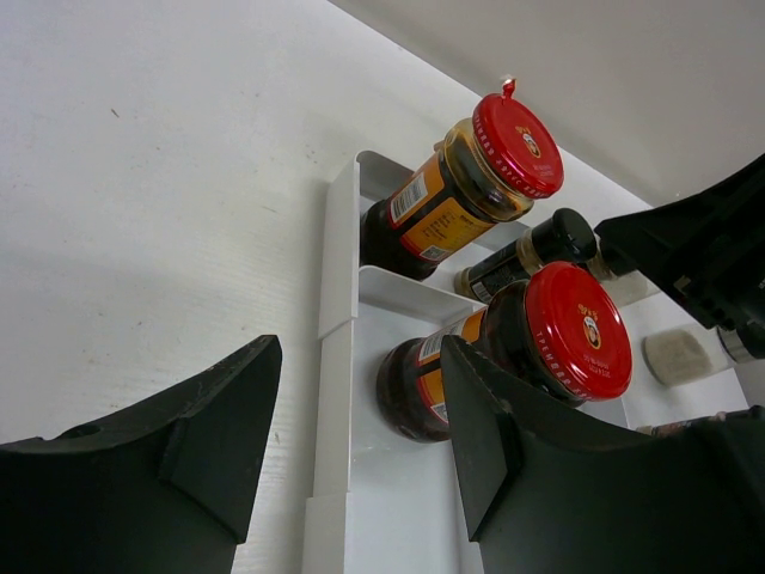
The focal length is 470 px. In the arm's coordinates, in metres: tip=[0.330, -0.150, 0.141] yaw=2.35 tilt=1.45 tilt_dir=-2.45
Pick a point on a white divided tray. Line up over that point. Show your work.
White divided tray: at (384, 511)
Spot straight below the gripper: (226, 432)
Gap right in the picture ~ 0.096 m
Gap up in the picture ~ -0.032 m
Picture right, in the arm's axes = (cos(yaw), sin(yaw)) = (cos(2.35), sin(2.35)) = (-0.703, 0.711)
Picture up, in the arm's axes = (-sin(yaw), cos(yaw)) = (-0.711, -0.703)
Move = gap right * picture right + gap up * picture up = 0.096 * (-0.703, 0.711) + (-0.032) * (-0.711, -0.703) = (-0.045, 0.091) m
Goal = tip + move = (0.330, -0.150) + (-0.045, 0.091) = (0.285, -0.059) m
Distance to move = sqrt((-0.045)**2 + 0.091**2) = 0.102 m
Already lined up (within 0.02 m)? 0.102 >= 0.02, so no
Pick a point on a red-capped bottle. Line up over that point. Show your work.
Red-capped bottle: at (554, 329)
Spot straight below the gripper: (226, 432)
Gap right in the picture ~ 0.088 m
Gap up in the picture ~ 0.025 m
Picture right, in the arm's axes = (cos(yaw), sin(yaw)) = (cos(2.35), sin(2.35)) = (-0.703, 0.711)
Picture up, in the arm's axes = (-sin(yaw), cos(yaw)) = (-0.711, -0.703)
Move = gap right * picture right + gap up * picture up = 0.088 * (-0.703, 0.711) + 0.025 * (-0.711, -0.703) = (-0.080, 0.045) m
Goal = tip + move = (0.330, -0.150) + (-0.080, 0.045) = (0.250, -0.105) m
Distance to move = sqrt((-0.080)**2 + 0.045**2) = 0.092 m
Already lined up (within 0.02 m)? 0.092 >= 0.02, so no
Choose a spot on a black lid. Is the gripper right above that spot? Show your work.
Black lid: at (564, 238)
Spot straight below the gripper: (226, 432)
Gap right in the picture ~ 0.167 m
Gap up in the picture ~ 0.126 m
Picture right, in the arm's axes = (cos(yaw), sin(yaw)) = (cos(2.35), sin(2.35)) = (-0.703, 0.711)
Picture up, in the arm's axes = (-sin(yaw), cos(yaw)) = (-0.711, -0.703)
Move = gap right * picture right + gap up * picture up = 0.167 * (-0.703, 0.711) + 0.126 * (-0.711, -0.703) = (-0.207, 0.030) m
Goal = tip + move = (0.330, -0.150) + (-0.207, 0.030) = (0.123, -0.120) m
Distance to move = sqrt((-0.207)**2 + 0.030**2) = 0.209 m
Lined up (within 0.02 m)? 0.209 >= 0.02, so no
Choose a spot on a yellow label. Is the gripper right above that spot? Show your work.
Yellow label: at (447, 227)
Spot straight below the gripper: (226, 432)
Gap right in the picture ~ 0.088 m
Gap up in the picture ~ 0.118 m
Picture right, in the arm's axes = (cos(yaw), sin(yaw)) = (cos(2.35), sin(2.35)) = (-0.703, 0.711)
Picture up, in the arm's axes = (-sin(yaw), cos(yaw)) = (-0.711, -0.703)
Move = gap right * picture right + gap up * picture up = 0.088 * (-0.703, 0.711) + 0.118 * (-0.711, -0.703) = (-0.146, -0.020) m
Goal = tip + move = (0.330, -0.150) + (-0.146, -0.020) = (0.184, -0.170) m
Distance to move = sqrt((-0.146)**2 + (-0.020)**2) = 0.147 m
Lined up (within 0.02 m)? 0.147 >= 0.02, so no
